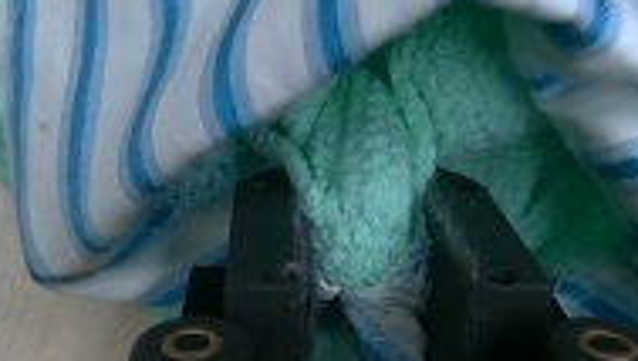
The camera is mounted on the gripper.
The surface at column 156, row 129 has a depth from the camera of 87 millimetres.
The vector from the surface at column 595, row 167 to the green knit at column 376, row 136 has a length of 27 millimetres.
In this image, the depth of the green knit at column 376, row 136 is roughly 98 millimetres.
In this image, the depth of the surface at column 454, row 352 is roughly 81 millimetres.
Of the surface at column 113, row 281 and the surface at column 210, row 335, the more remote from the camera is the surface at column 113, row 281.
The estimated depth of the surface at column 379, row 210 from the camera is 95 millimetres.
